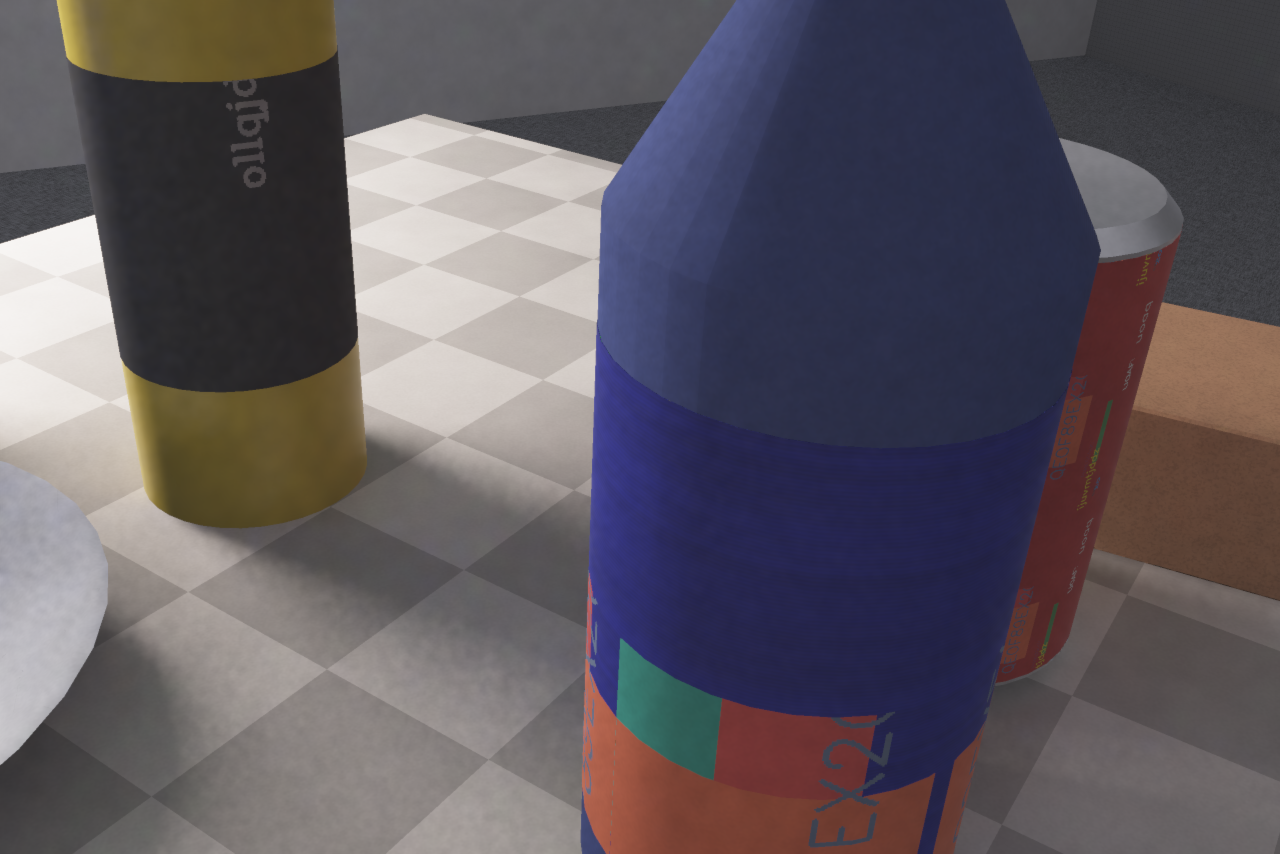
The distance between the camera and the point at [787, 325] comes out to 15 centimeters.
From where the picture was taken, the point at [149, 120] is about 27 centimeters away.
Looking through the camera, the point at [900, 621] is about 17 centimeters away.
